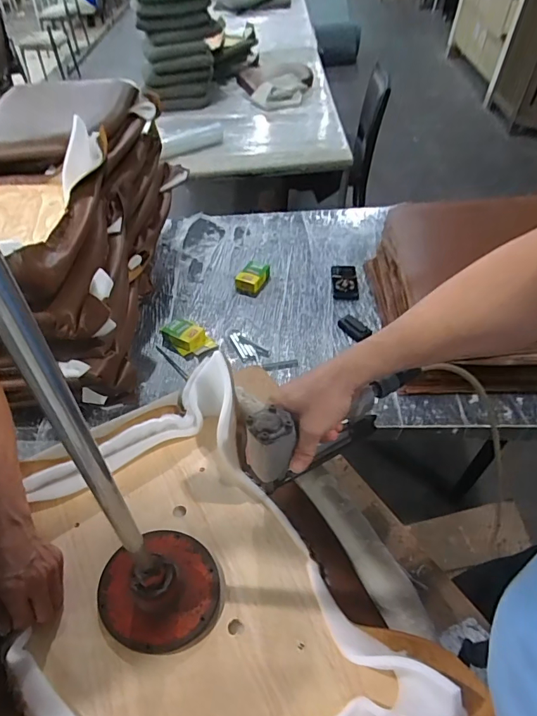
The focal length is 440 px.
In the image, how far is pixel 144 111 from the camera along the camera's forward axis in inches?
55.17

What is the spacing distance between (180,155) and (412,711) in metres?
2.510

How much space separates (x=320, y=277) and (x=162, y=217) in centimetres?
53.8

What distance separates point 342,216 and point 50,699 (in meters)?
1.743

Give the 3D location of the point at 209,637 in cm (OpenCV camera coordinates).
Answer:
(-6.6, 31.6, 43.6)

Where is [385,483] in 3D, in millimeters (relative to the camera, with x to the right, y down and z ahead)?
(445, 501, 1704)

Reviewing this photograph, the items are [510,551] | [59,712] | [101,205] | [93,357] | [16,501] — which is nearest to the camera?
[59,712]

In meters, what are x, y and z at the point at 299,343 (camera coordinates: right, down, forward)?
(0.079, -0.026, 1.312)

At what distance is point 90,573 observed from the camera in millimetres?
478

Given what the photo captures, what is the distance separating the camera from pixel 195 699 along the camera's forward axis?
0.391 m

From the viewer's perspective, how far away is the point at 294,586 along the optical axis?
485mm

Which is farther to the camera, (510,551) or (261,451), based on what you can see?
(510,551)

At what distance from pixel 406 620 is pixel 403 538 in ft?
0.510

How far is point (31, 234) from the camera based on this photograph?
0.936 m

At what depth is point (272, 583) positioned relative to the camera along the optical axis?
486 millimetres

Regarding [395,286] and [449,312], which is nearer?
[449,312]

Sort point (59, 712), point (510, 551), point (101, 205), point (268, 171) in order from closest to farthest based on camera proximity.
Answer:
point (59, 712) < point (101, 205) < point (510, 551) < point (268, 171)

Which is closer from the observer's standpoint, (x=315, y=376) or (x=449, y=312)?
(x=449, y=312)

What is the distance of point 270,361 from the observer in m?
1.255

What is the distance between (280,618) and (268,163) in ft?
7.978

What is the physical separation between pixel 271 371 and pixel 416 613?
0.838 meters

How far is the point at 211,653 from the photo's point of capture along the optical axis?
424mm

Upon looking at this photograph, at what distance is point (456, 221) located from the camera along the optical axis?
1.450 m
